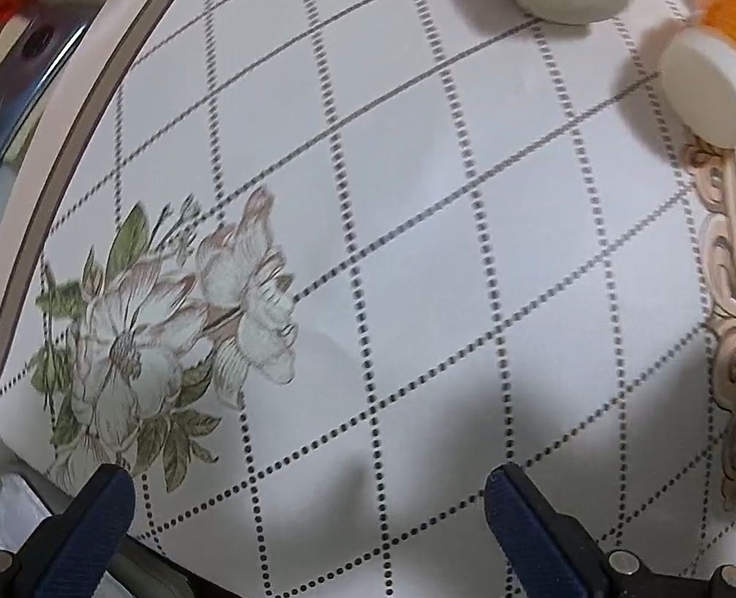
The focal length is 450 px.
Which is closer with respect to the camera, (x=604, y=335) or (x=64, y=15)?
(x=604, y=335)

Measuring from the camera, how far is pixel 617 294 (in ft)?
0.601

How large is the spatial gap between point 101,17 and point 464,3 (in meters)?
0.216

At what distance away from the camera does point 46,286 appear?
7.95 inches

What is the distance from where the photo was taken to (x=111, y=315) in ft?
0.648

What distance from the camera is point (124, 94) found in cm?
20.9

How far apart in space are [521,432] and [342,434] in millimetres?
78

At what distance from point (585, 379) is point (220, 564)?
191 mm

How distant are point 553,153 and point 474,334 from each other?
3.66 inches

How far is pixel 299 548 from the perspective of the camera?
18.0 cm

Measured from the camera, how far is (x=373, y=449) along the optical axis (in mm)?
184

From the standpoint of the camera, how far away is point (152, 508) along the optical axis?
185 millimetres

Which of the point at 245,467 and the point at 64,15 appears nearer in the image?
the point at 245,467

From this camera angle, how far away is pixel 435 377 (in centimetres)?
18.5

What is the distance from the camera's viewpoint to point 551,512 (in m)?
0.086

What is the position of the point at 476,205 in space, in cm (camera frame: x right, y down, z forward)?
(4.8, -4.1, 19.1)

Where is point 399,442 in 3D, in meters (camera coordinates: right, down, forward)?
(0.014, 0.060, 0.183)

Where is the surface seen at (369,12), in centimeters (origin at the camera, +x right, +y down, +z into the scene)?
(0.6, -15.1, 20.3)

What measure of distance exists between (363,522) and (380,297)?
0.098m

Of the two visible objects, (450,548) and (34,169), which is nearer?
(450,548)

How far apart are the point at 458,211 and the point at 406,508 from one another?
0.426 ft
